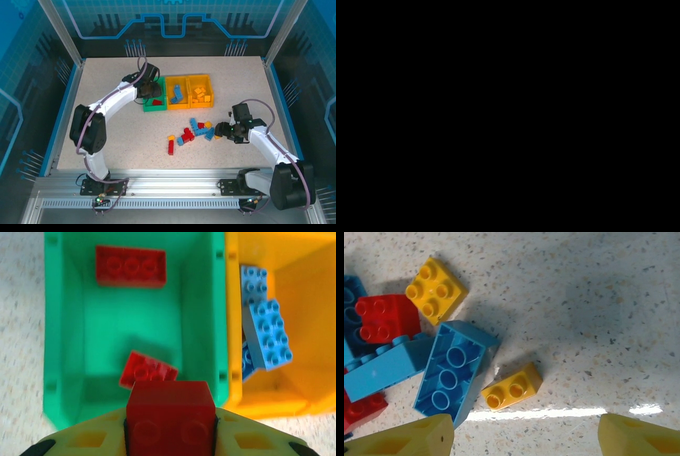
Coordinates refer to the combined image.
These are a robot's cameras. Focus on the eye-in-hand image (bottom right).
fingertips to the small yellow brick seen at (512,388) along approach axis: 1 in
